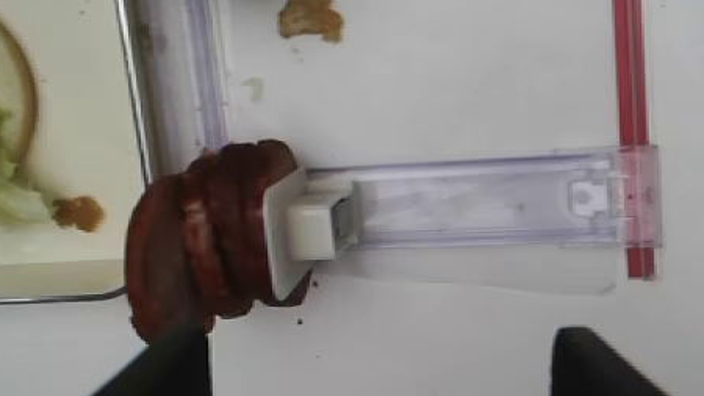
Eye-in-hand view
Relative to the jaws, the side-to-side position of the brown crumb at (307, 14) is 2.8 centimeters left.
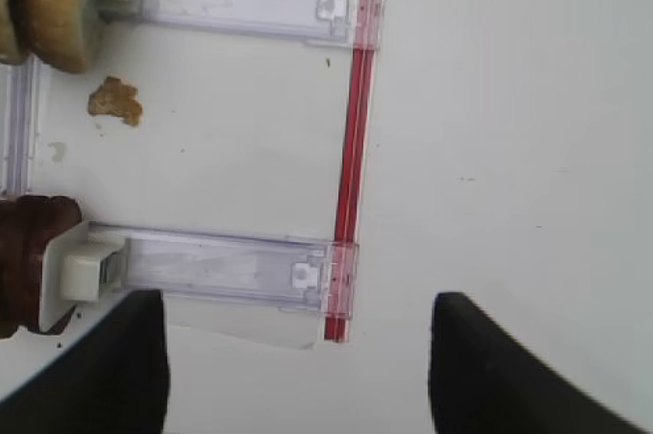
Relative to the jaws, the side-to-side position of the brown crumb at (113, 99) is 8.9 centimeters left.
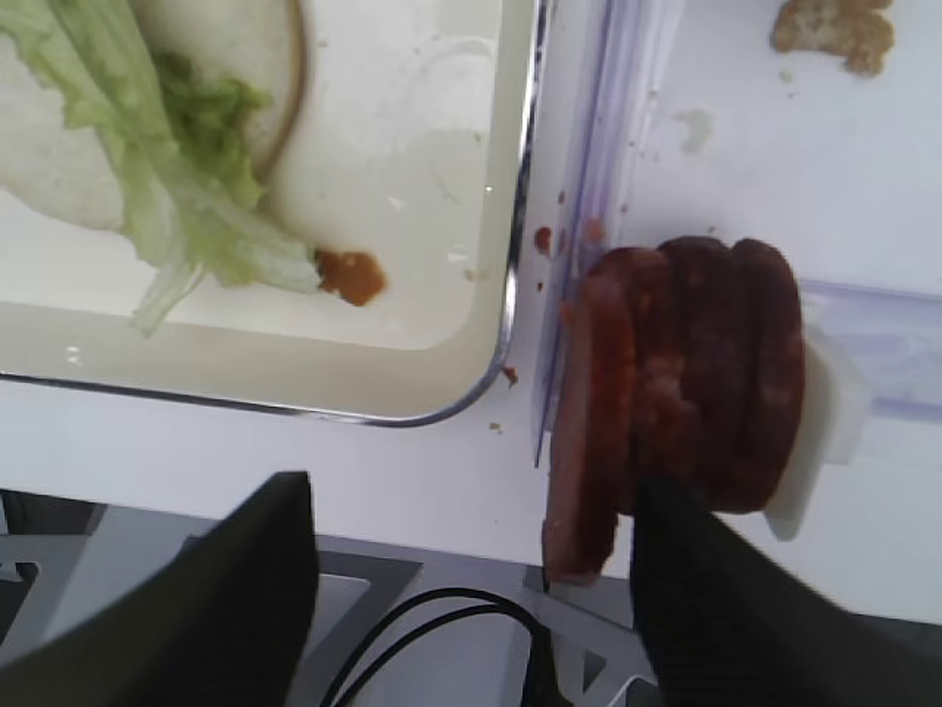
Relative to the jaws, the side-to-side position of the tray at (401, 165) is 1.8 centimeters left.
